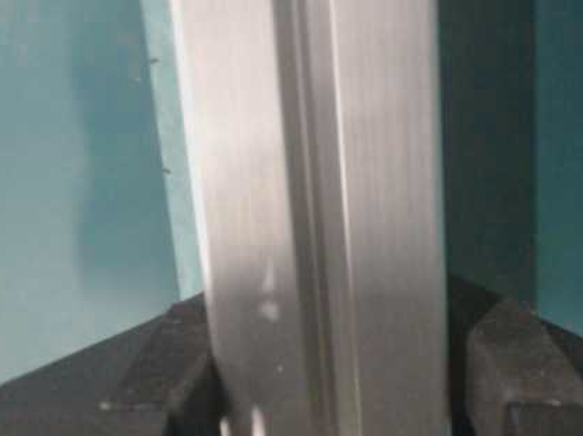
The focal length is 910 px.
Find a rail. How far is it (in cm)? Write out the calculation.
Pixel: (304, 142)
Edges: (200, 250), (443, 242)
Apparent span = √((443 - 200)² + (250 - 242)²) = 243 px
True span ≈ 3.0 cm
Depth = focal length · true span / apparent span = 910 · 3.0 / 243 = 11.2 cm
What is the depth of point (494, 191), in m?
0.17
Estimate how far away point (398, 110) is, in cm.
10.5
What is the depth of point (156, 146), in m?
0.17
